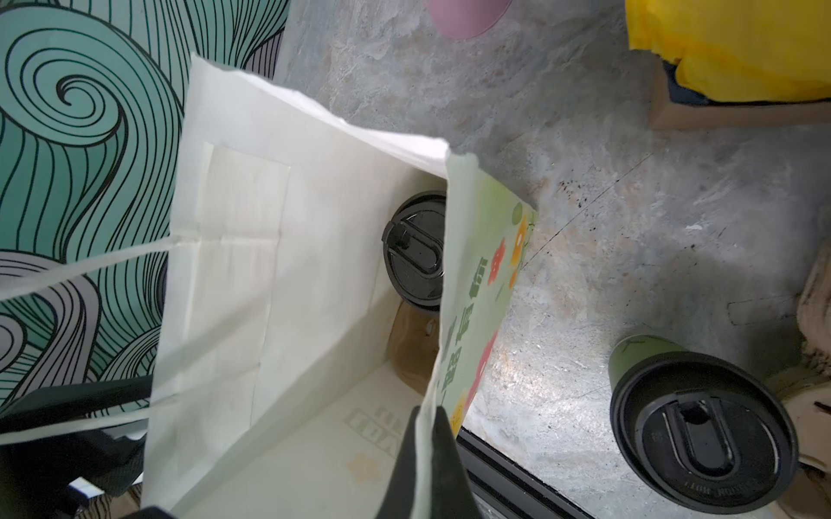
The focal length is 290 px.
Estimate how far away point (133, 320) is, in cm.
46.3
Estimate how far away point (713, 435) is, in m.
0.166
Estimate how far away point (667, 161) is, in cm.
26.9
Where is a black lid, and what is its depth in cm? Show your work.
Position in the image: (705, 437)
Edge pixels: (663, 494), (745, 372)
Size in pixels = √((745 − 663)² + (494 − 372)²) = 147 px
True size ≈ 8.4 cm
Depth = focal length × true size / size in pixels = 290 × 8.4 / 147 = 16.6 cm
